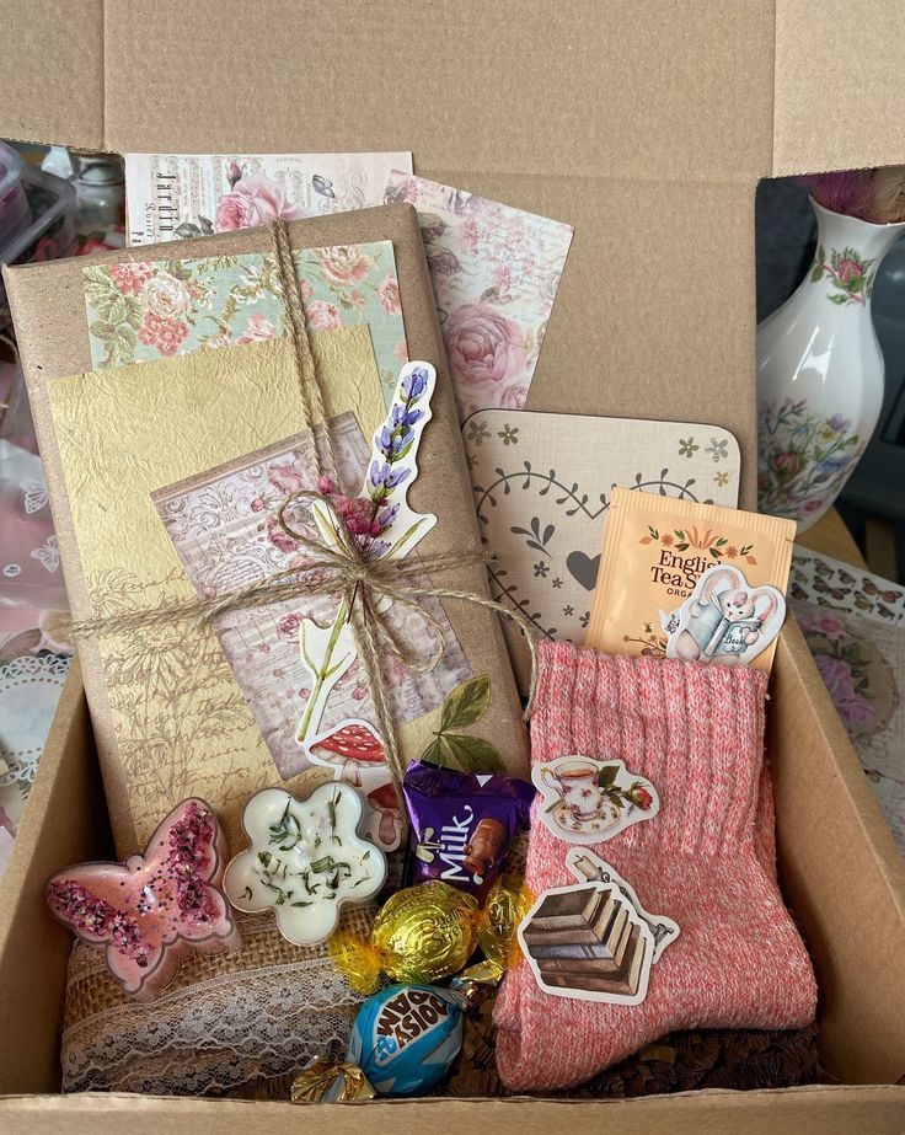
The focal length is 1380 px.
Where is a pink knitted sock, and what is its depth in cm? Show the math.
Position in the image: (664, 863)
Opposite edges: (649, 1040), (675, 660)
Span in the image = √((675 − 649)² + (1040 − 660)²) = 381 px
Real span ≈ 12.7 cm
Depth = focal length × real span / span in the image = 1380 × 12.7 / 381 = 46.0 cm
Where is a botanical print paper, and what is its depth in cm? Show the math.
Position in the image: (146, 567)
Opposite edges: (146, 836), (202, 353)
Span in the image = √((202 − 146)² + (836 − 353)²) = 486 px
Real span ≈ 16.3 cm
Depth = focal length × real span / span in the image = 1380 × 16.3 / 486 = 46.3 cm
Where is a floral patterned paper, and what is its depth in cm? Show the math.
Position in the image: (242, 303)
Opposite edges: (87, 310), (397, 295)
Span in the image = √((397 − 87)² + (310 − 295)²) = 310 px
Real span ≈ 10.4 cm
Depth = focal length × real span / span in the image = 1380 × 10.4 / 310 = 46.3 cm
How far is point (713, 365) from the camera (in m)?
0.507
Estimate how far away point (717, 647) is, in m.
0.493
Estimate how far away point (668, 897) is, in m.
0.451
